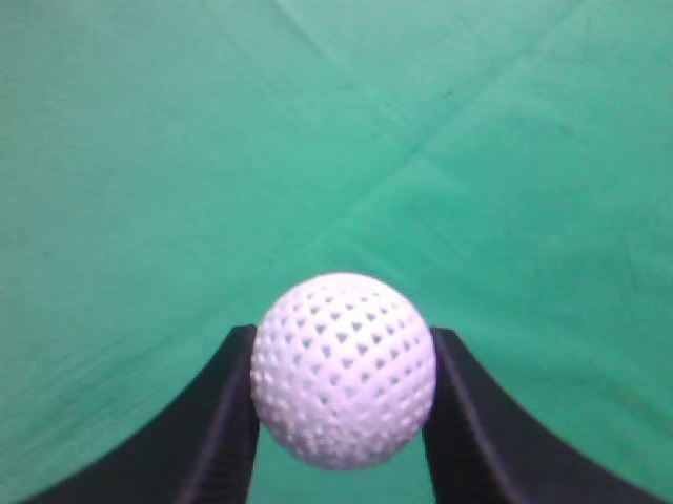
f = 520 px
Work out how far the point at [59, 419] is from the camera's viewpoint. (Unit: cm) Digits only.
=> 22.2
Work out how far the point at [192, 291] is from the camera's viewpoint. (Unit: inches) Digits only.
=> 9.2
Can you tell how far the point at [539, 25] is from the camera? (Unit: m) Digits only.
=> 0.262
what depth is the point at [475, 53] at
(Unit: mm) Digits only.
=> 258
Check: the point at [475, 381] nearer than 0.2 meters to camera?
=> Yep.
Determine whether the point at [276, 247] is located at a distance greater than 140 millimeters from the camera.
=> Yep.
